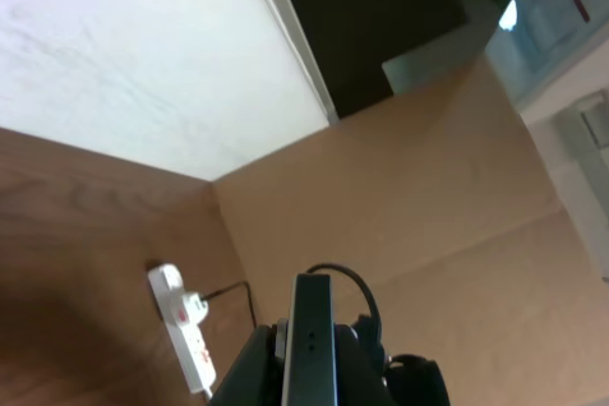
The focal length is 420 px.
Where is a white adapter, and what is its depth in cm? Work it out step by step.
Position in the image: (183, 308)
Opposite edges: (166, 264), (212, 383)
Size in pixels = sqrt((212 - 166)^2 + (383 - 264)^2) = 128 px
True size ≈ 20.8 cm
Distance from the camera = focal length * true size / size in pixels = 420 * 20.8 / 128 = 68.2 cm
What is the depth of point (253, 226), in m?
1.078
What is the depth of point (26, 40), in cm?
38.6
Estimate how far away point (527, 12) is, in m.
3.065
